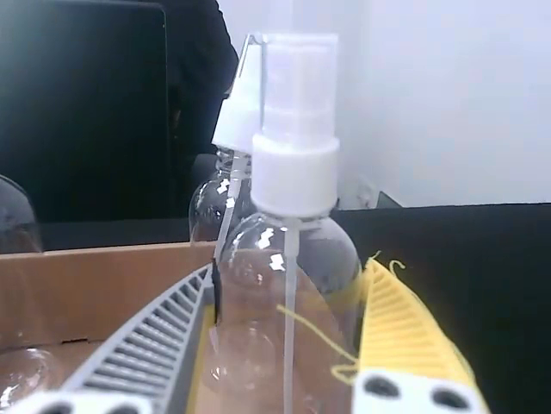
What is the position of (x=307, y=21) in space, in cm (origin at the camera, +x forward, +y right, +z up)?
(144.0, 15.7, 66.0)

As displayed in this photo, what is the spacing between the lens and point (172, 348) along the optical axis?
89 mm

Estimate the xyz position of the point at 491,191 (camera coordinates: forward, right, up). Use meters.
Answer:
(0.927, 0.534, 0.026)

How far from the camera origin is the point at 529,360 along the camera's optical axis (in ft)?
0.73

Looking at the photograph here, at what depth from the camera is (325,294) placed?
0.11 metres

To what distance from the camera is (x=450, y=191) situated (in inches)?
41.66

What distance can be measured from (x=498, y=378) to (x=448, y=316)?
0.05 m

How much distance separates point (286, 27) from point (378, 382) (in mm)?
1544

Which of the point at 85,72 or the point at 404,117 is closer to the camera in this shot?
the point at 85,72

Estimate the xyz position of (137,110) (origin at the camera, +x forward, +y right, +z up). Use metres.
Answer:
(0.498, -0.163, 0.116)

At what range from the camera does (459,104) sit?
990mm

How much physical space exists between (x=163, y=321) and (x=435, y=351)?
0.06m

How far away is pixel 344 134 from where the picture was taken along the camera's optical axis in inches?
62.26

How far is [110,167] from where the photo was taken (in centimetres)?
51.9

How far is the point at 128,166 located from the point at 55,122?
0.10 meters

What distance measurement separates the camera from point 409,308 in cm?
9.8

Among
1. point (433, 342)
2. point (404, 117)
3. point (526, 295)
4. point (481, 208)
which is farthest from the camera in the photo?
point (404, 117)

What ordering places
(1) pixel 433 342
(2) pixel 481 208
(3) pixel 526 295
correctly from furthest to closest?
1. (2) pixel 481 208
2. (3) pixel 526 295
3. (1) pixel 433 342

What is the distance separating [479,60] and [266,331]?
1.02 meters

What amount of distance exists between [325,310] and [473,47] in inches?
40.63

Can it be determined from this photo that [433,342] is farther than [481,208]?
No

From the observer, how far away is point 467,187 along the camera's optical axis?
3.267ft
